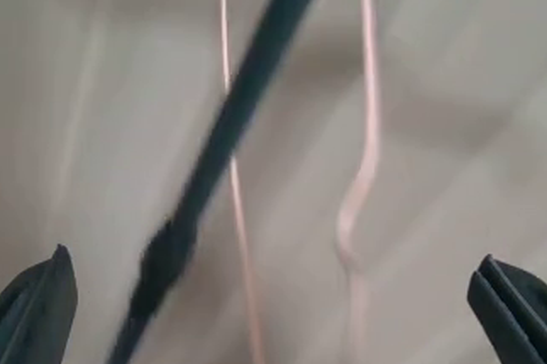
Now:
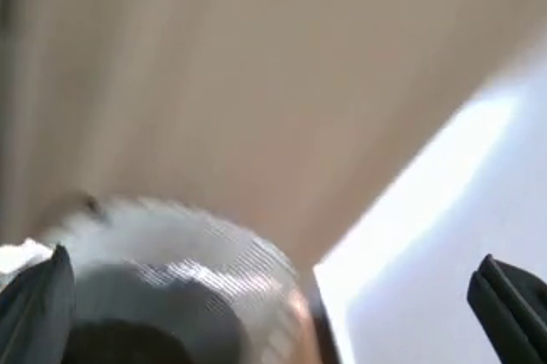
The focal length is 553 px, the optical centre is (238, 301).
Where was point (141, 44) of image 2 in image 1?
[263, 240]
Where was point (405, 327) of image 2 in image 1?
out of view
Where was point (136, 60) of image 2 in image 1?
[255, 251]
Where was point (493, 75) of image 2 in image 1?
out of view
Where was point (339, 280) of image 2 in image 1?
out of view
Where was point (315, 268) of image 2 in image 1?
out of view
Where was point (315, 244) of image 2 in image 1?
out of view
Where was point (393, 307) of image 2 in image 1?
out of view
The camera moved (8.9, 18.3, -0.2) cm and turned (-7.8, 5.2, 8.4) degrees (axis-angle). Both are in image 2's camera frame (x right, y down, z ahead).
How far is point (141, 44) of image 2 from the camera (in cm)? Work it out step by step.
Match in image 1: (263, 240)
Lens distortion: small
Corrected for the turn = (263, 240) rotated by (7.8, -5.2, -8.4) degrees = (198, 163)
Shift in y = 163 - 44 = 119 px
Pixels from centre = 163 - 301 = -138 px
Depth = (focal length × move down - pixels from centre × move ahead) / shift = (553 × 18.3 - (-138) × (-0.2)) / 119 = (10119.9 - 27.6) / 119 = 10092.3 / 119 = 84.8 cm
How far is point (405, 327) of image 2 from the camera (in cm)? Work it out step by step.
Match in image 1: out of view, so can't triangulate
Estimated depth ≈ 103.2 cm
